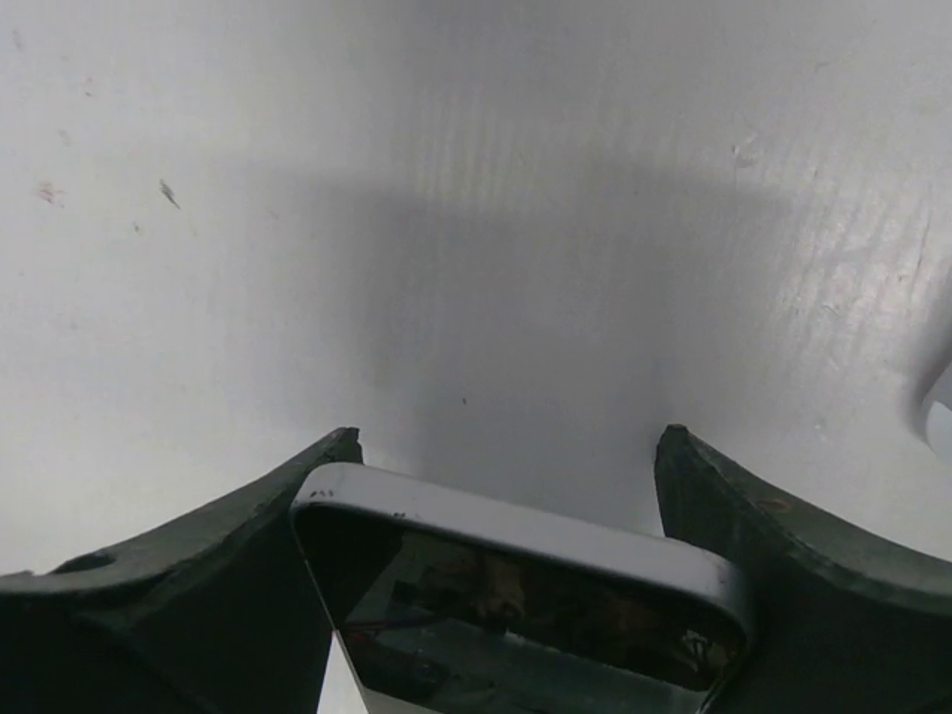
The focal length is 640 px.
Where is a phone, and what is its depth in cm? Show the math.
Pixel: (509, 609)
Edges: (310, 570), (735, 672)
Span in pixels = sqrt((735 - 310)^2 + (672 - 570)^2) = 437 px
True span: about 6.4 cm
Depth = focal length * true span / span in pixels = 640 * 6.4 / 437 = 9.4 cm
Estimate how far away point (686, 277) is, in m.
0.139
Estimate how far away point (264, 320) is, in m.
0.161
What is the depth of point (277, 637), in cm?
9.4
